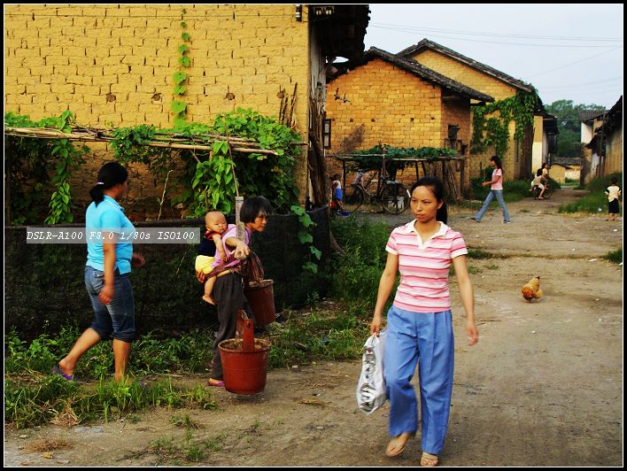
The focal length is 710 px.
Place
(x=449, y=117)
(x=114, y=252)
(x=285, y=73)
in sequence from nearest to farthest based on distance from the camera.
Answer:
(x=114, y=252) → (x=285, y=73) → (x=449, y=117)

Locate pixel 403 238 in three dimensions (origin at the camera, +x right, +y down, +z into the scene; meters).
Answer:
(0.55, 0.02, 4.36)

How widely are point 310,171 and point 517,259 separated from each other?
4.00m

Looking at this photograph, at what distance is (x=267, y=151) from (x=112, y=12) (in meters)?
3.48

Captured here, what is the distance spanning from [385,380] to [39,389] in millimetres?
2592

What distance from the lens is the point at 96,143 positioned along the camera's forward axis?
10156 mm

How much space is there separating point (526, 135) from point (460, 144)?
365 inches

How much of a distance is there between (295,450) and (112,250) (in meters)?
1.99

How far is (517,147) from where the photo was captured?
3203 cm

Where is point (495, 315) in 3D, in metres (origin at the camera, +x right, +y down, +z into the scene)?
(2.15, 0.95, 8.39)

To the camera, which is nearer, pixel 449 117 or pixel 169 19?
pixel 169 19

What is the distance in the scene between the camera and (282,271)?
27.2 feet

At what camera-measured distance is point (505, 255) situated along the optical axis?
12.2 metres

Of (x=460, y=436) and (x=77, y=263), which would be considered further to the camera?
(x=77, y=263)

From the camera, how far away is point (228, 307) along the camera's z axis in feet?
18.8

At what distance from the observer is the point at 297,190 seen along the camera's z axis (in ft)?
30.3

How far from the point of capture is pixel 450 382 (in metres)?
4.25

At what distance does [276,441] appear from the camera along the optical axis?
179 inches

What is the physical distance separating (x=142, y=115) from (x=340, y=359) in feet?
17.4

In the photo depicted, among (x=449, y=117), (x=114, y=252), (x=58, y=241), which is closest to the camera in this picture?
(x=114, y=252)

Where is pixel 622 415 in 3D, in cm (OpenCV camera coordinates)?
(216, 126, 497)

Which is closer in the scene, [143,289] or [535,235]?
[143,289]

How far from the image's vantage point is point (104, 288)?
17.1 feet
